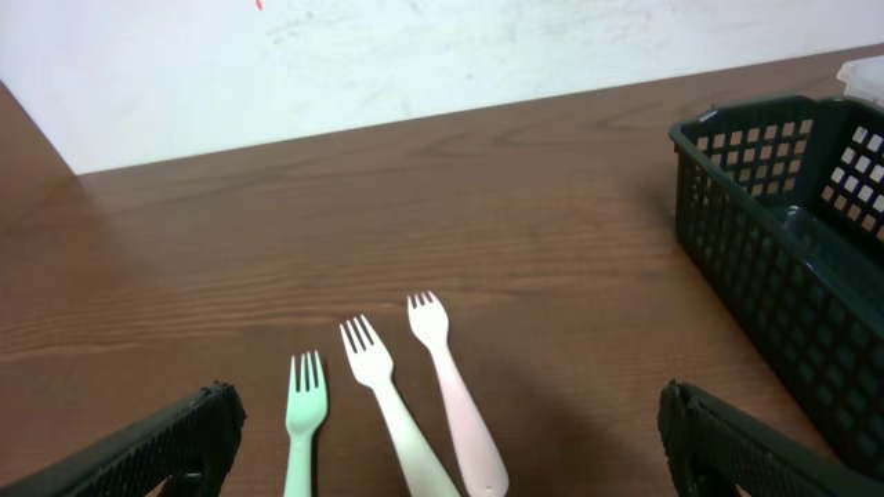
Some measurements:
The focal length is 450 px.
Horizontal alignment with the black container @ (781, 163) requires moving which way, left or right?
right
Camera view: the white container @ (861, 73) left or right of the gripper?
right
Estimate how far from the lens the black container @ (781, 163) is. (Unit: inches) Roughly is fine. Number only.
13
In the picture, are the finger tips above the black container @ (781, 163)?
no
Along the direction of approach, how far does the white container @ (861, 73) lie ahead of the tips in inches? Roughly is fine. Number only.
11
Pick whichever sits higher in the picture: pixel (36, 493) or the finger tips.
the finger tips
